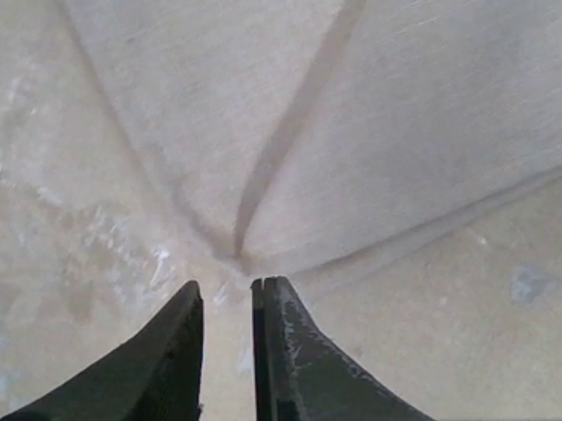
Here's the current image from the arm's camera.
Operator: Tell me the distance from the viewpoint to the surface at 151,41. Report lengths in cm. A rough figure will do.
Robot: 21cm
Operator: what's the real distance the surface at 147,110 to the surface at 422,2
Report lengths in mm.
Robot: 96mm
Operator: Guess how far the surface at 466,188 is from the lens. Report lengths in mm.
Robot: 227mm
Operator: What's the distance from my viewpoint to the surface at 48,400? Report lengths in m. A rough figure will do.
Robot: 0.09m
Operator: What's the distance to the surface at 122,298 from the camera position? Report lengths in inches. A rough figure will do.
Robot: 9in
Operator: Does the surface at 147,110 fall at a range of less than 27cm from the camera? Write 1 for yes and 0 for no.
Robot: 1
